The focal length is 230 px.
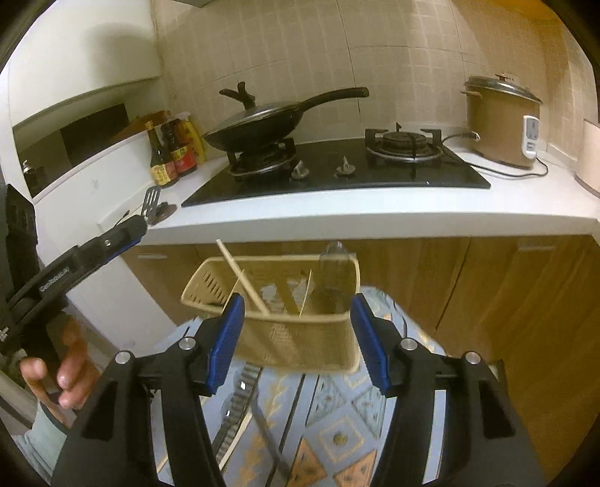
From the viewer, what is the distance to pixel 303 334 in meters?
0.199

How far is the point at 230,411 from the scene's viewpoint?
0.241m

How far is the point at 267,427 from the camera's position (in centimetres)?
21.8

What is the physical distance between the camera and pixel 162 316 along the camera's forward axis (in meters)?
0.813

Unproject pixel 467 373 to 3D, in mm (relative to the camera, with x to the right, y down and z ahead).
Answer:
(59, 45, 54)

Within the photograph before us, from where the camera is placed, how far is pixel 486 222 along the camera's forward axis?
29.5 centimetres

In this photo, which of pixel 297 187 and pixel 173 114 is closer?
pixel 297 187

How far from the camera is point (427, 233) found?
341mm

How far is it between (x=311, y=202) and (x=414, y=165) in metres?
0.268

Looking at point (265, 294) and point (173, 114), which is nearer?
point (265, 294)

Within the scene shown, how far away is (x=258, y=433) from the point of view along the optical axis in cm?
21.2

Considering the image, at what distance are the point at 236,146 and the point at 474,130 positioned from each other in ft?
2.284

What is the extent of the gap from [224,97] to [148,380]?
40.14 inches

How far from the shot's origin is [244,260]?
10.22 inches

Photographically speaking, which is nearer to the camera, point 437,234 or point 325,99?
point 437,234

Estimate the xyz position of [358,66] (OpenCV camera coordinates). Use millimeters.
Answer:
(217, -638, 630)

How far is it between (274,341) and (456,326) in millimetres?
559
